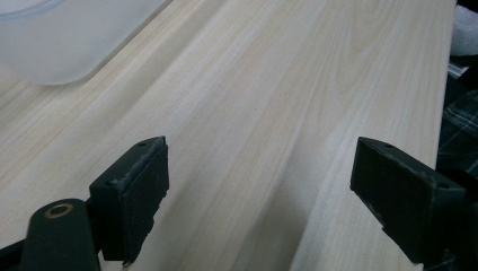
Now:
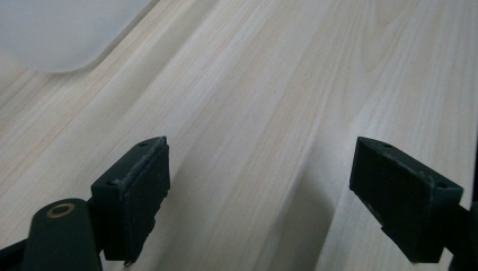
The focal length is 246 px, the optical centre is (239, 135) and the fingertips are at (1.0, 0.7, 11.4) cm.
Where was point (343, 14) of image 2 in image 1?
[321, 39]
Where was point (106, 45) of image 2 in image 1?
[99, 60]
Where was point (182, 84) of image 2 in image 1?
[169, 99]
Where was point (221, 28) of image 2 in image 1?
[209, 48]
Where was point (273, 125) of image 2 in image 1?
[253, 141]
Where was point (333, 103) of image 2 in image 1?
[309, 121]
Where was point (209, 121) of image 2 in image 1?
[193, 134]
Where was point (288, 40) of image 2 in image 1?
[271, 62]
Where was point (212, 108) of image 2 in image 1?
[197, 123]
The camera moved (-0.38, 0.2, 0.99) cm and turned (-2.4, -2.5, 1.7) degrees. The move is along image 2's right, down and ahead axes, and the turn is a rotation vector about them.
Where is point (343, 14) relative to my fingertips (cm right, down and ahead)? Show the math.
In image 1: (321, 39)
Lens distortion: small
With the camera's turn undone = (321, 39) rotated by (2.4, 2.5, -1.7) degrees = (332, 23)
Disparity in x = 332 − 343 = -11 px
Pixels from centre = 332 − 239 = 93 px
Depth = (focal length × move right − pixels from centre × move ahead) / disparity = (246 × (-0.38) − 93 × 0.99) / (-11) = (-93.48 − 92.07) / (-11) = -185.55 / (-11) = 16.9 cm
Right of the camera = (x − centre x) × depth / focal length = (343 − 239) × 16.9 / 246 = 7.1 cm
Down from the camera = (y − centre y) × depth / focal length = (14 − 135) × 16.9 / 246 = -8.3 cm
Offset = (right, down, depth) − fingertips = (7.1, -8.3, 16.9) − (1.0, 0.7, 11.4) = (6.1, -9.0, 5.5) cm
Would the fingertips close on that exact spot? no
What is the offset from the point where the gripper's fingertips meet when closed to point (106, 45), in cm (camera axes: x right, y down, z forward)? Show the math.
In image 1: (99, 60)
Lens distortion: small
With the camera's turn undone = (99, 60) rotated by (2.4, 2.5, -1.7) degrees = (109, 55)
Disparity in y = 55 − 45 = 10 px
Pixels from centre = 55 − 135 = -80 px
Depth = (focal length × move down − pixels from centre × move ahead) / disparity = (246 × 0.2 − (-80) × 0.99) / 10 = (49.2 − (-79.2)) / 10 = 128.4 / 10 = 12.8 cm
Right of the camera = (x − centre x) × depth / focal length = (106 − 239) × 12.8 / 246 = -6.9 cm
Down from the camera = (y − centre y) × depth / focal length = (45 − 135) × 12.8 / 246 = -4.7 cm
Offset = (right, down, depth) − fingertips = (-6.9, -4.7, 12.8) − (1.0, 0.7, 11.4) = (-7.9, -5.4, 1.4) cm
Would the fingertips close on that exact spot? no
